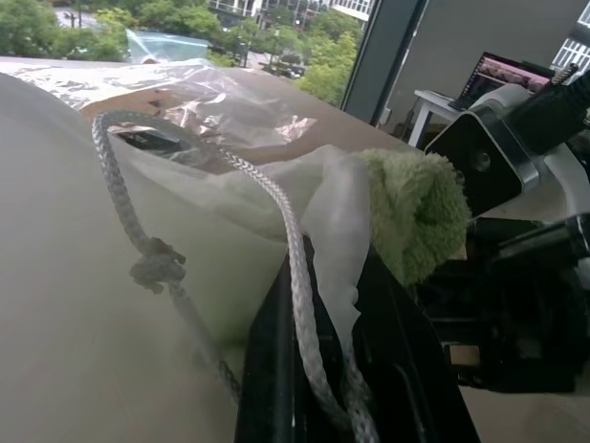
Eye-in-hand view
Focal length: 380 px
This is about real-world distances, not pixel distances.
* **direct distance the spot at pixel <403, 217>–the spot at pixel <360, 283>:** 4.4 cm
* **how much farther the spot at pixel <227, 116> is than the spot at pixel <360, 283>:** 35.3 cm
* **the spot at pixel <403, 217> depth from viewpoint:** 10.7 cm
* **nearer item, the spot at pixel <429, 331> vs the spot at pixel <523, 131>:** the spot at pixel <429, 331>
